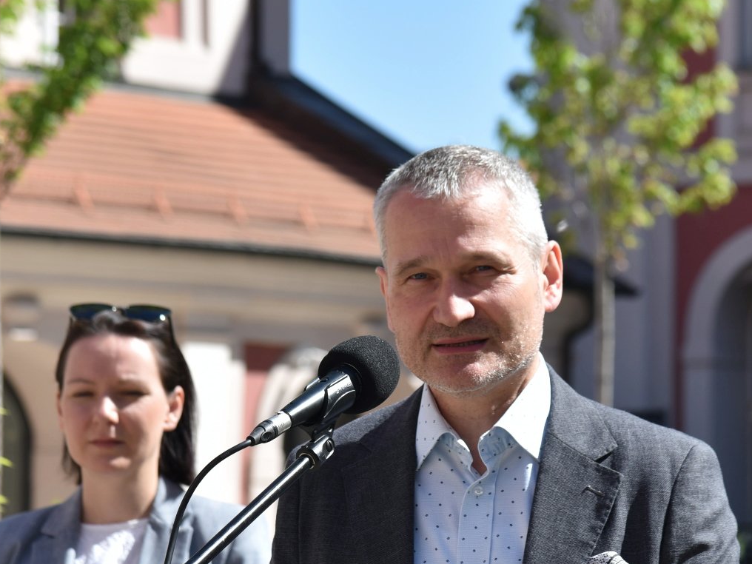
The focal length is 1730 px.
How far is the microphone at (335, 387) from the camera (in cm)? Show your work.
Edge pixels: (255, 445), (365, 335)
True span across the line of sight ~ 28.0 cm
Span in pixels = sqrt((365 - 255)**2 + (445 - 335)**2) = 156 px
Distance from the camera = focal length * true span / span in pixels = 1730 * 28.0 / 156 = 310.5 cm
